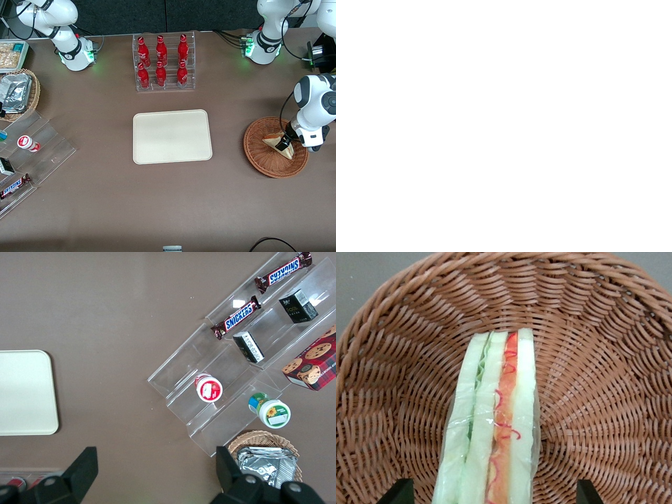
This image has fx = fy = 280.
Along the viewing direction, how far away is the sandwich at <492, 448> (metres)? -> 0.143
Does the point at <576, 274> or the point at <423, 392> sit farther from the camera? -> point at <423, 392>
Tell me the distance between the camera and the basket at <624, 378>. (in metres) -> 0.222
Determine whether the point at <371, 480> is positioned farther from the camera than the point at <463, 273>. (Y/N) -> Y.
